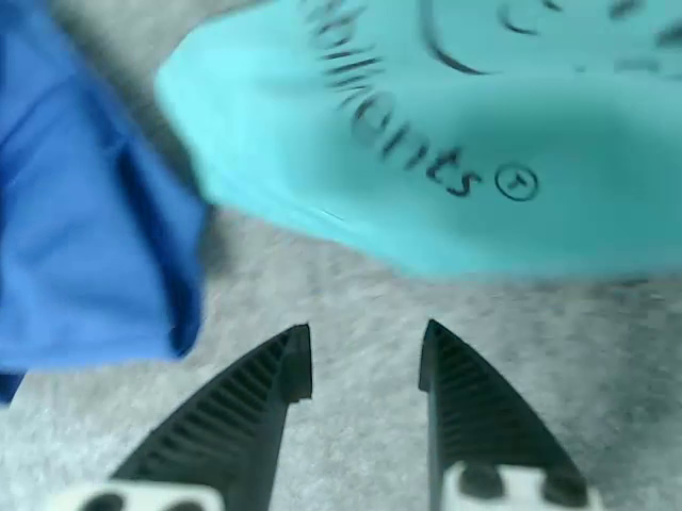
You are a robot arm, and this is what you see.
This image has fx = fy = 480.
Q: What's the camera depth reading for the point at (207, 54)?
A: Roughly 191 mm from the viewpoint.
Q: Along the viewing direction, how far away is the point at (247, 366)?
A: Estimated at 113 mm.
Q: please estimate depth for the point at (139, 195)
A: Looks like 183 mm.
